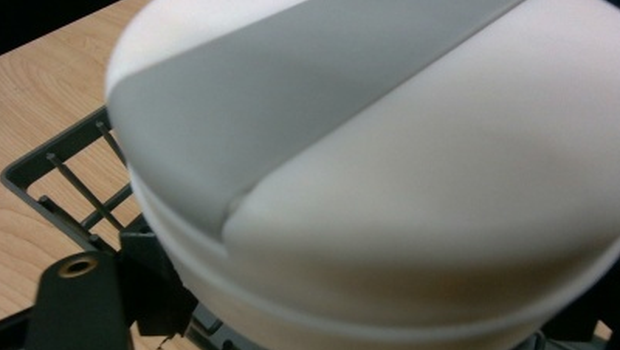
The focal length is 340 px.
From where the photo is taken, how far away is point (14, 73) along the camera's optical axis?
0.343 metres

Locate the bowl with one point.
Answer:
[389,166]

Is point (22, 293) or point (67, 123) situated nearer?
point (22, 293)

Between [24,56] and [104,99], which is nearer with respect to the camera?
[104,99]

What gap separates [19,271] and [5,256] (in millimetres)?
18

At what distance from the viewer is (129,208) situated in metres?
0.229

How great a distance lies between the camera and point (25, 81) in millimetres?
333

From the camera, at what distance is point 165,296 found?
75 millimetres

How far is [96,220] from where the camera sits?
0.152m

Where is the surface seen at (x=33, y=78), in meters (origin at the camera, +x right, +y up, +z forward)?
(-0.276, 0.096, 0.336)

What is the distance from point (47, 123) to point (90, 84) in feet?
0.185

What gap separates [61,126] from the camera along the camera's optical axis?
28.8 cm

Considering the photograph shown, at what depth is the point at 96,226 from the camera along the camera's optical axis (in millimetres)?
221

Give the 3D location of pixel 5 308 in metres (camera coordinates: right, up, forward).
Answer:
(-0.171, -0.075, 0.191)

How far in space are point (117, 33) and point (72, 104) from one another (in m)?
0.128

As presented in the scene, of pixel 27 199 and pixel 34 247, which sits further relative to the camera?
pixel 34 247

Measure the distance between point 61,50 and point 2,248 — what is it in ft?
0.823

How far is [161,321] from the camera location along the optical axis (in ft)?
0.253
